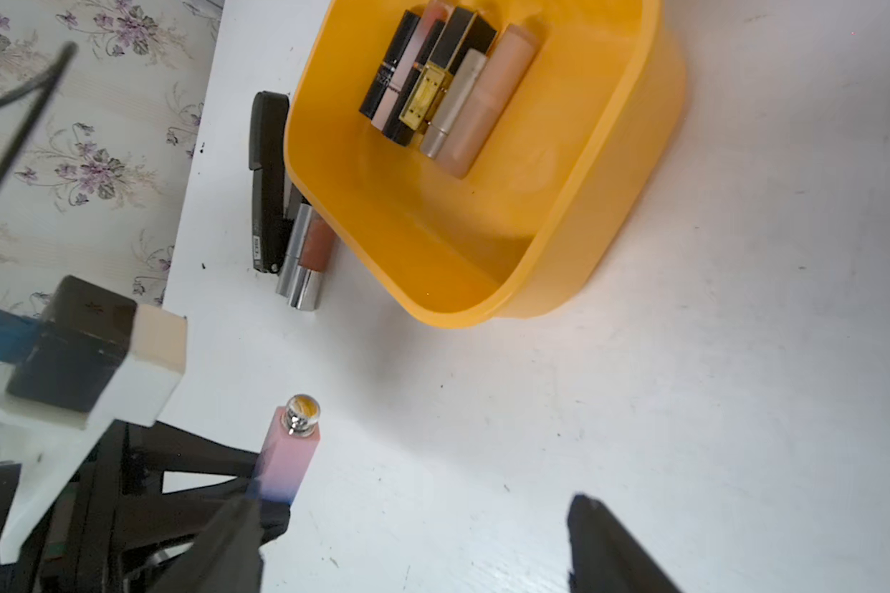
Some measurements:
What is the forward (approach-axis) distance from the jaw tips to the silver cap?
about 0.283 metres
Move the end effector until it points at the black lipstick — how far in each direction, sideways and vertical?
0.020 metres left / 0.032 metres up
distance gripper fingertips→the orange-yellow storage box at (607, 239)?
about 0.156 metres
